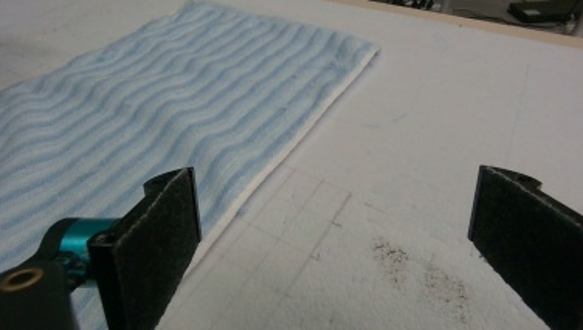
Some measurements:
[INFO] the spot at pixel (501, 296) or the towel at (149, 103) in front: the spot at pixel (501, 296)
[INFO] nearest to cam (the spot at pixel (343, 143)|the spot at pixel (324, 236)): the spot at pixel (324, 236)
[INFO] the towel at (149, 103) to the spot at pixel (526, 265) dist: 27.4 cm
[INFO] far object the spot at pixel (456, 124) vs the spot at pixel (526, 265): the spot at pixel (456, 124)
[INFO] camera range to the spot at pixel (425, 31): 34.3 cm
[INFO] the spot at pixel (332, 316) depth (from camera): 15.0 cm
